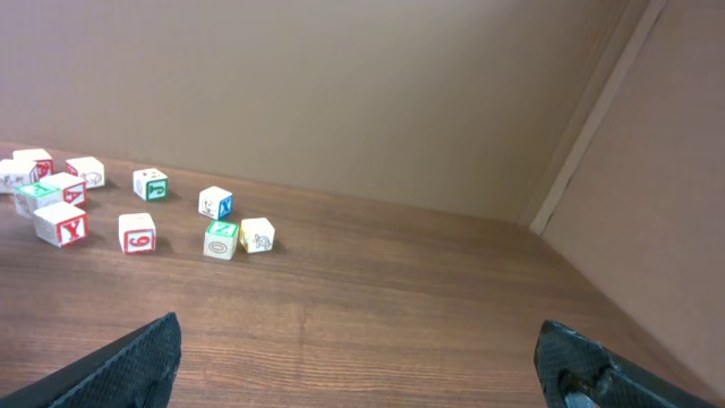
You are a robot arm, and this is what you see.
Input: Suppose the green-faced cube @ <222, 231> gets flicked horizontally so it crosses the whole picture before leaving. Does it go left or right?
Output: Right
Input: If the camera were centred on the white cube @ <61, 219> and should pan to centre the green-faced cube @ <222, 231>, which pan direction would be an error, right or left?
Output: Left
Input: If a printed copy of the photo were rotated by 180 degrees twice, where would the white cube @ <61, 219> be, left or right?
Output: Left
